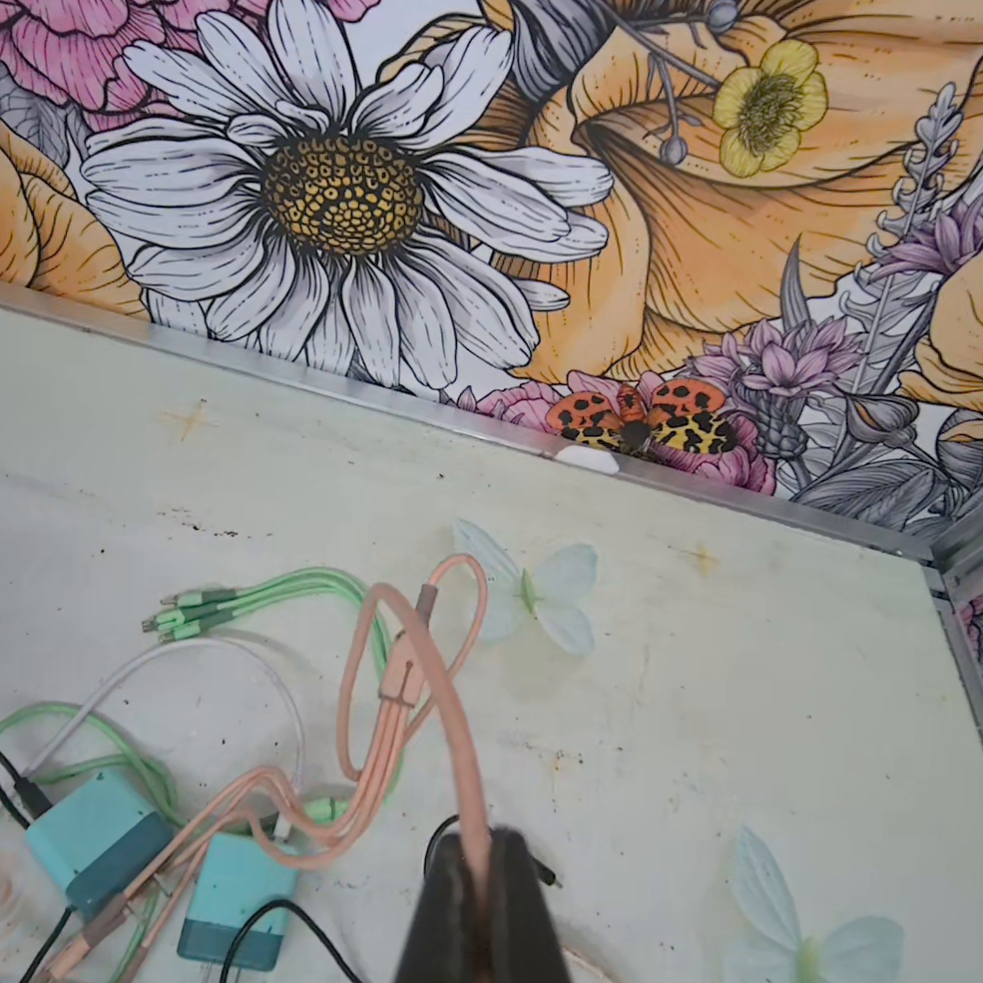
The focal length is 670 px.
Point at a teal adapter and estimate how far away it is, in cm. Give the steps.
Pixel: (103, 831)
Endpoints: (61, 801), (132, 879)
Size in the image = √((132 - 61)² + (879 - 801)²) = 105 px
Actual size ≈ 4.6 cm
Distance = focal length × actual size / size in the image = 670 × 4.6 / 105 = 29.4 cm
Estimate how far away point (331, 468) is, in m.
0.46
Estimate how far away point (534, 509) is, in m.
0.49
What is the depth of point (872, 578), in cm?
53.2
